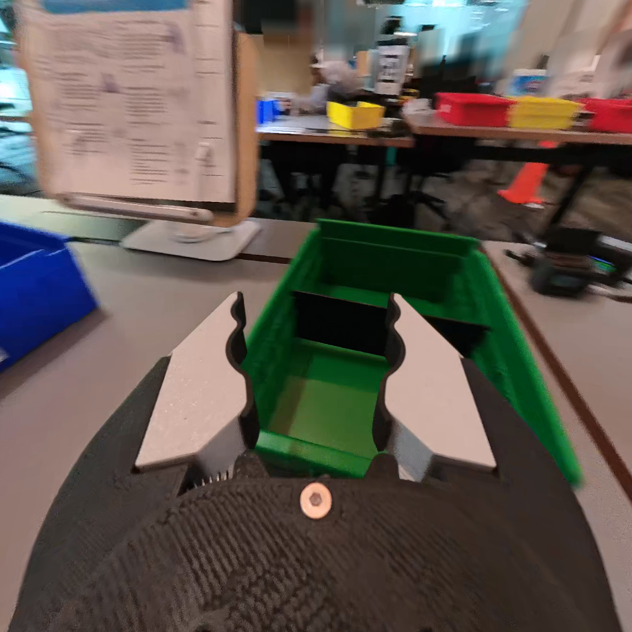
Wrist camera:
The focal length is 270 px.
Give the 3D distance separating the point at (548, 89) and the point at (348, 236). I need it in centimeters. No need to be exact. Around 216 cm.
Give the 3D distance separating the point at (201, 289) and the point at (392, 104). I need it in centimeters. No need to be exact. Around 251 cm.
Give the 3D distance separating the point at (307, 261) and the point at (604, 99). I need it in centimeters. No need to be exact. Around 231 cm.
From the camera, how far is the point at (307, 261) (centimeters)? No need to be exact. Close to 33 cm.
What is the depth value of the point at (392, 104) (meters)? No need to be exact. The depth is 2.12 m.
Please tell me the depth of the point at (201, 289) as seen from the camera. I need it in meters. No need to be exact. 0.41 m or so.
